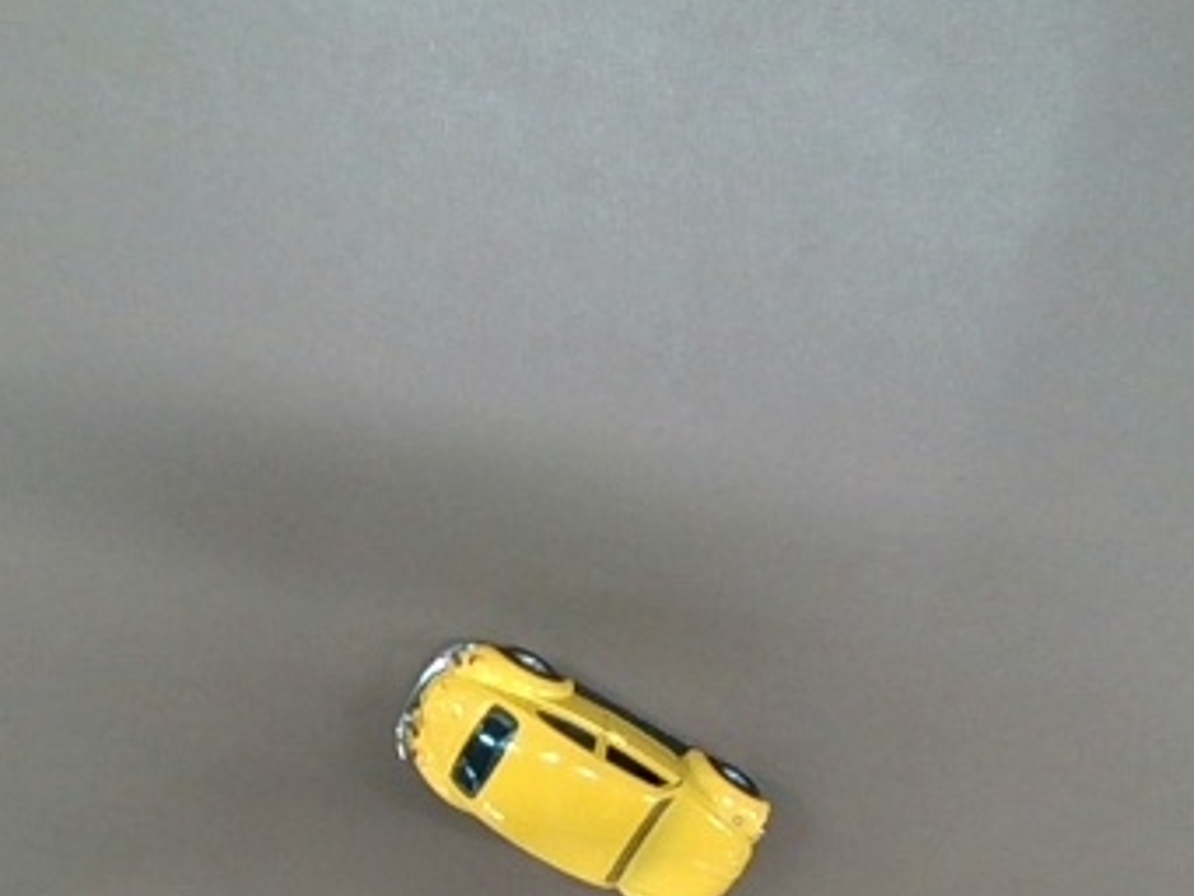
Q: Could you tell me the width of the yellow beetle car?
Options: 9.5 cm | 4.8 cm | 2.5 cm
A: 4.8 cm
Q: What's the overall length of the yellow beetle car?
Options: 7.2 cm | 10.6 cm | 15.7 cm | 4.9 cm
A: 10.6 cm
